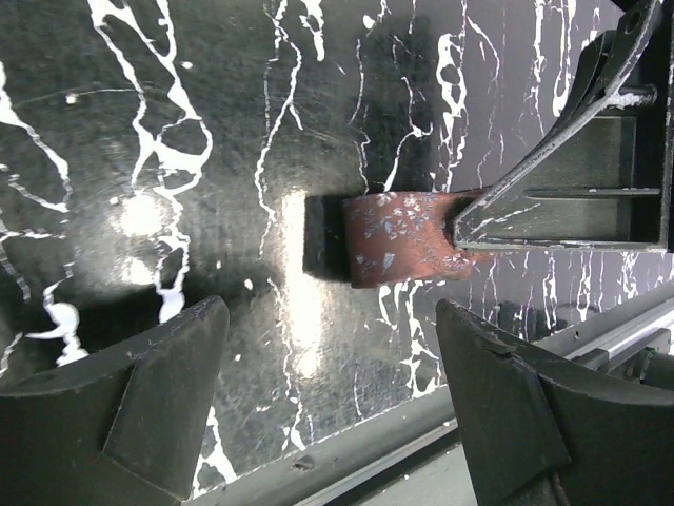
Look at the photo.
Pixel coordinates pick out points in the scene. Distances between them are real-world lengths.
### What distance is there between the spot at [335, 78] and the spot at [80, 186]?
roughly 11.2 cm

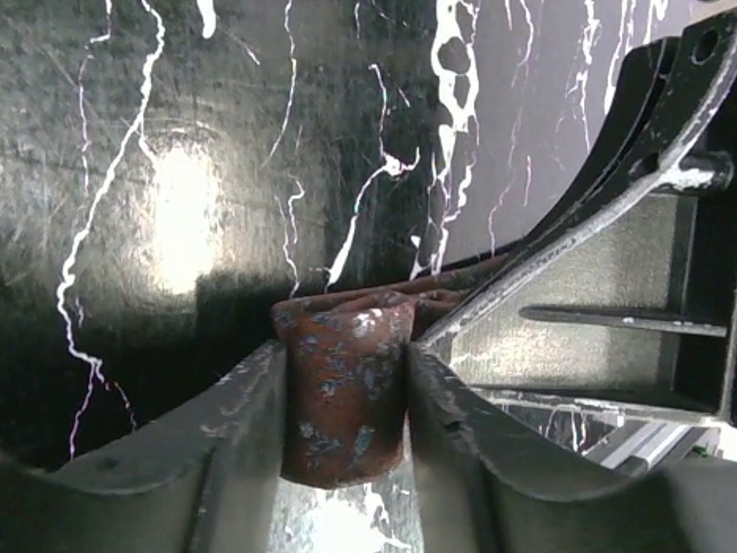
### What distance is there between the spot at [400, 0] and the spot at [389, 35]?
roughly 1.0 cm

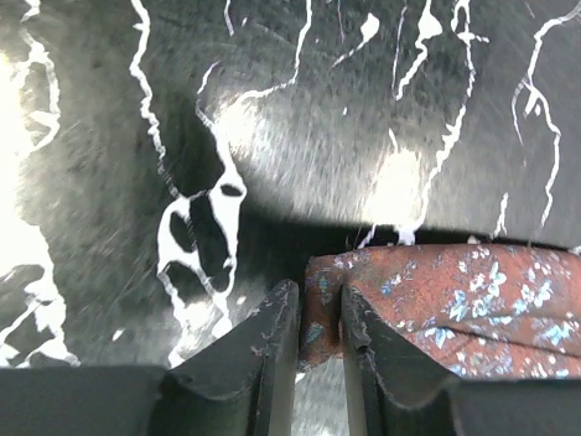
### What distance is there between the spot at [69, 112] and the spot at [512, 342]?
roughly 19.0 cm

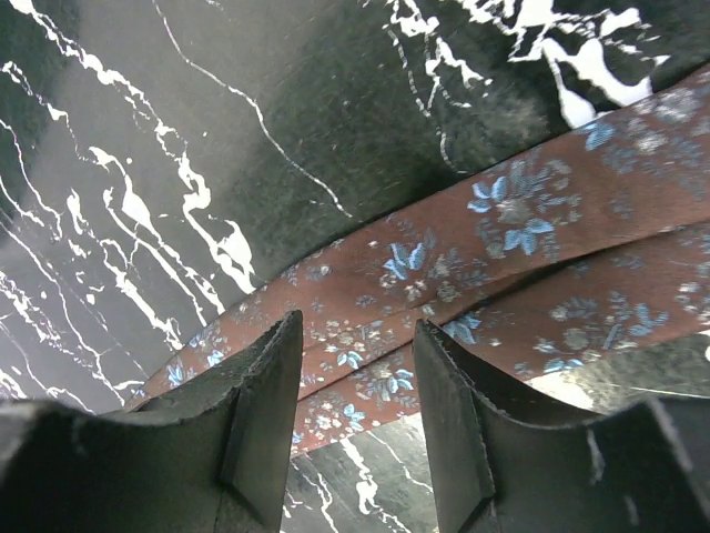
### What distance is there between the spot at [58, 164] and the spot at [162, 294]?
roughly 8.7 cm

